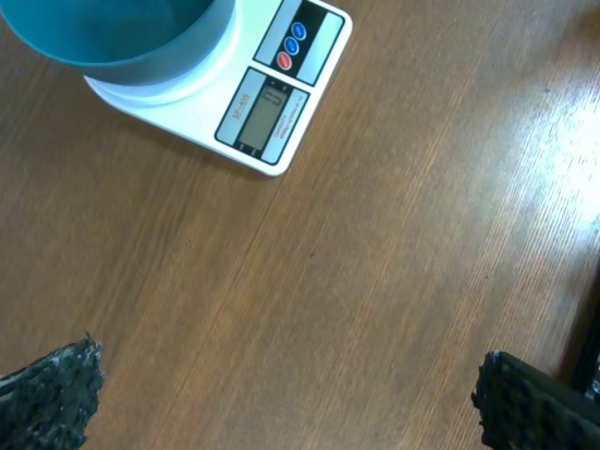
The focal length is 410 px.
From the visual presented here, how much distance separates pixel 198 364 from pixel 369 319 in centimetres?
13.8

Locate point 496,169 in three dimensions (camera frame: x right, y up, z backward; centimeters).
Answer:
(15.8, 4.5, -33.0)

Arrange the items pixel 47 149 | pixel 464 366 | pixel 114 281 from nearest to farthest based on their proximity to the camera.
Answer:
pixel 464 366 → pixel 114 281 → pixel 47 149

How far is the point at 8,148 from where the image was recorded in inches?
14.14

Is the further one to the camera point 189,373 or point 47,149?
point 47,149

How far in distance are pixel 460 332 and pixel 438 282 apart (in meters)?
0.04

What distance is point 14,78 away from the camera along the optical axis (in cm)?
37.0

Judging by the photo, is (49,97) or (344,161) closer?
(344,161)

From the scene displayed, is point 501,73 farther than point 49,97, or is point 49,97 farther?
point 49,97

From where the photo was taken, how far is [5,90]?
36.9 cm

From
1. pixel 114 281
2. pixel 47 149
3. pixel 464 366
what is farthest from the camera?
pixel 47 149

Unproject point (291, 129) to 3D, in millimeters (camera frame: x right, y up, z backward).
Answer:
(-7, 77, -329)

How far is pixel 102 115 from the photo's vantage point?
35.8 cm

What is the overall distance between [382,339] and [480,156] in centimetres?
16.7

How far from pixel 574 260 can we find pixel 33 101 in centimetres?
47.7

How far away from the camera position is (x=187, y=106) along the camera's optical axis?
0.33 metres

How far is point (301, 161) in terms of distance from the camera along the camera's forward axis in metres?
0.34

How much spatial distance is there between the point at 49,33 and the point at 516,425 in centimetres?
35.5

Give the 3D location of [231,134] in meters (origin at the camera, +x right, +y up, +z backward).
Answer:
(-0.055, 0.072, -0.326)

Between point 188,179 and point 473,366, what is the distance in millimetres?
269

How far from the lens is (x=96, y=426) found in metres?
0.32

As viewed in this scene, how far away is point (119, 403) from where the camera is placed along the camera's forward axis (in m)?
0.32

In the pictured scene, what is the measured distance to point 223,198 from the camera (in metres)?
0.34
